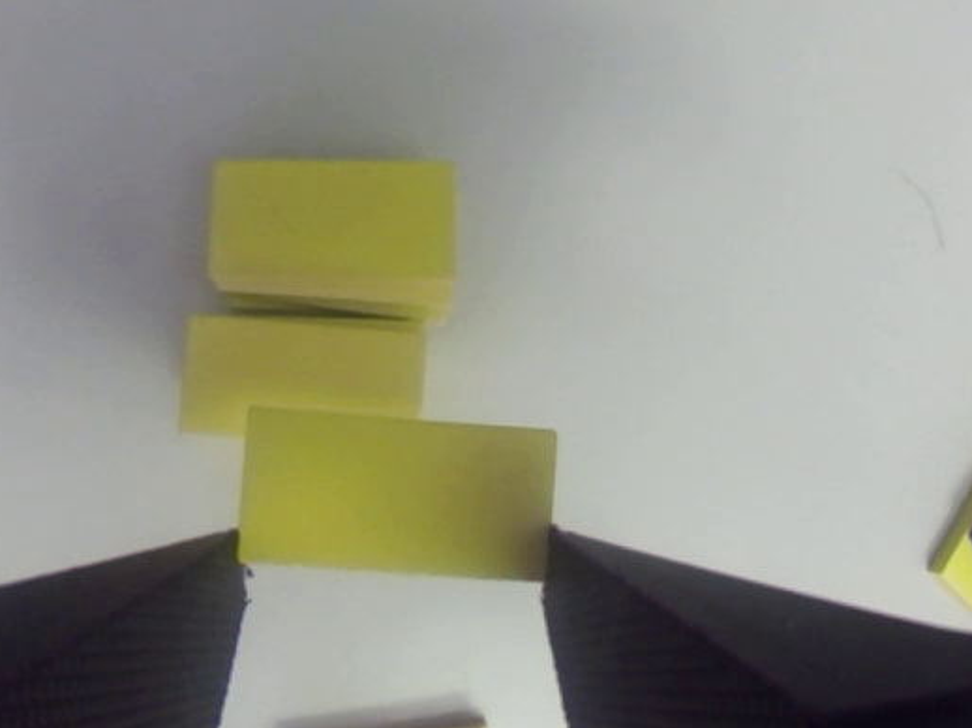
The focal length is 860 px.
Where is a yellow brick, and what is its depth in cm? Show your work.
Position in the image: (400, 496)
Endpoints: (243, 483), (550, 504)
Span in the image = sqrt((550 - 243)^2 + (504 - 483)^2) = 308 px
Real span ≈ 5.1 cm
Distance from the camera = focal length * real span / span in the image = 860 * 5.1 / 308 = 14.2 cm
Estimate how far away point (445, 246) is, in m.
0.145
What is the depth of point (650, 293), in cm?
16.9
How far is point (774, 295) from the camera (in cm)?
17.0
